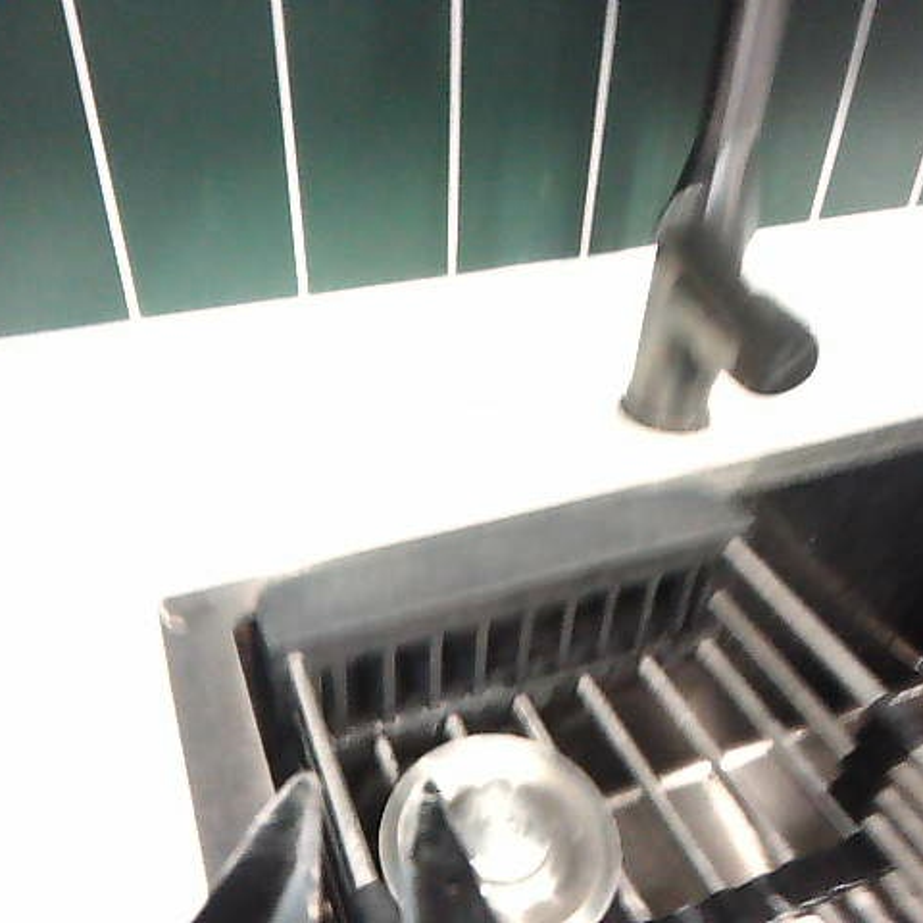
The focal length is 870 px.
[request] From the camera's view, which side of the gripper is the faucet seen at x=708, y=325 on, right or left?
[reply] right
[request] Relative to the faucet seen at x=708, y=325, is the camera's pointing error a leftward one?
[reply] yes
